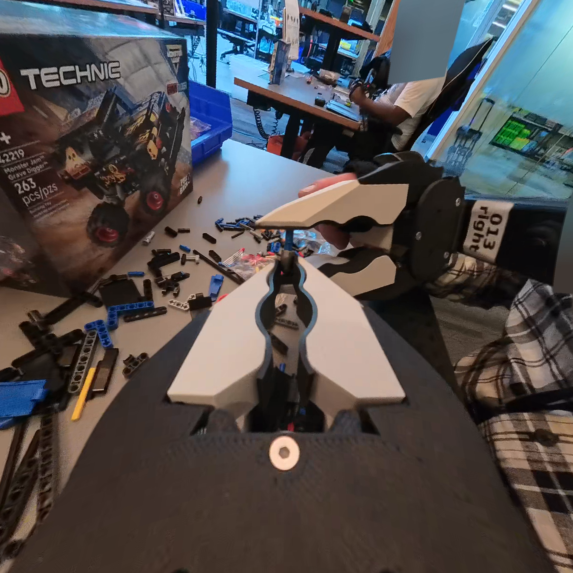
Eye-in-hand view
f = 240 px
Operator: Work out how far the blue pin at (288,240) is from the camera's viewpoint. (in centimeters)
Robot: 14.0
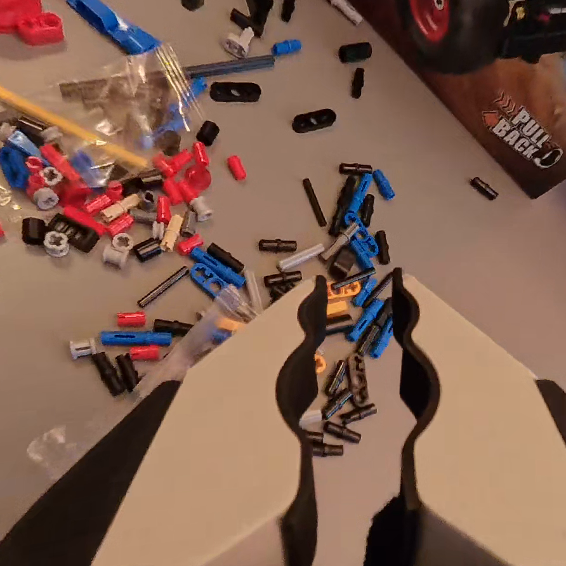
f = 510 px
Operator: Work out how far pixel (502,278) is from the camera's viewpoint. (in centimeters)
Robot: 26.1
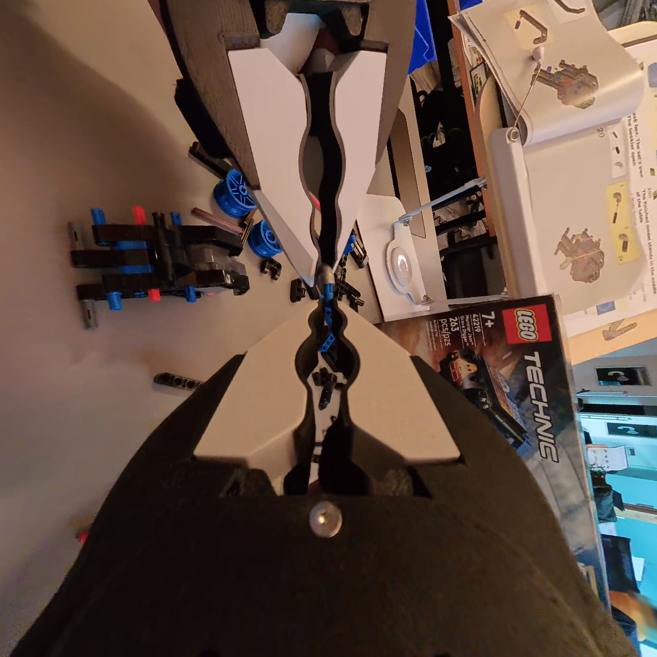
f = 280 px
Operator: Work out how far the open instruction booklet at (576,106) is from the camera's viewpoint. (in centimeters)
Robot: 26.7
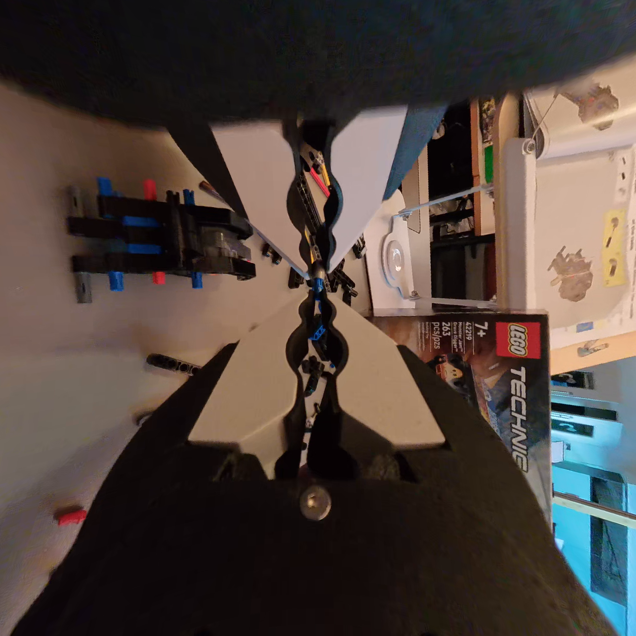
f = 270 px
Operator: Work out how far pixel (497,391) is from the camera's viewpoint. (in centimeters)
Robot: 23.5
